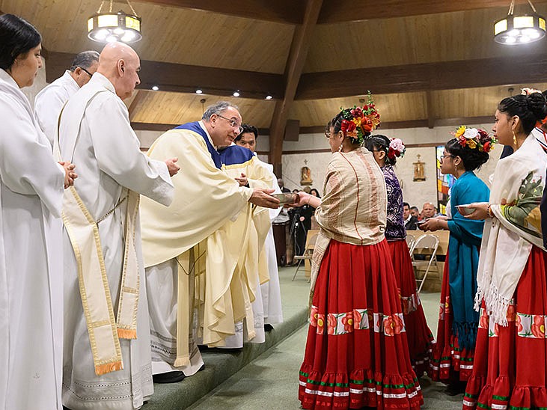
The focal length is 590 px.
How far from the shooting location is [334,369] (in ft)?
10.0

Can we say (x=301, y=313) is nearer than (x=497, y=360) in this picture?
No

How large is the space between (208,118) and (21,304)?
1.93 metres

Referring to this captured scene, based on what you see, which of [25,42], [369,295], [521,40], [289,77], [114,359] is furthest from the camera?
[289,77]

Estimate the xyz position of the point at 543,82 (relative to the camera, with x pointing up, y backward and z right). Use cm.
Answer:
(218, -1053, 481)

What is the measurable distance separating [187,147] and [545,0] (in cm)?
676

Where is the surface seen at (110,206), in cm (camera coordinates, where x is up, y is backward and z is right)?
(-1, -264, -73)

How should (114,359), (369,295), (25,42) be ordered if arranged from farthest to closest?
1. (369,295)
2. (114,359)
3. (25,42)

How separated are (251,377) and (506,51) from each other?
879 cm

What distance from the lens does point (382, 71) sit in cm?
1110

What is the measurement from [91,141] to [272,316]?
2577 mm

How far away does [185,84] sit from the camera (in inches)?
417

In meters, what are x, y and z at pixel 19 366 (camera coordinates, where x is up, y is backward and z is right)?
(-0.55, -2.02, -0.87)

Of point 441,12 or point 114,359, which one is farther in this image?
point 441,12

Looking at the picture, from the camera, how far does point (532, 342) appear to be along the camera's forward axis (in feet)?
8.57

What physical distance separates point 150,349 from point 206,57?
8372mm

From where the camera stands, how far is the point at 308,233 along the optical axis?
9737 mm

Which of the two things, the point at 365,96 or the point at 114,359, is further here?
the point at 365,96

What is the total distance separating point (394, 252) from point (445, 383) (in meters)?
0.85

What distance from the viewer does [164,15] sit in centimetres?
916

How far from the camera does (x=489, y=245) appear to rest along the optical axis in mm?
2857

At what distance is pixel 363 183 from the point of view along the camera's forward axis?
313 cm

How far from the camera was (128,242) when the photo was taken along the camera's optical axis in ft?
8.77
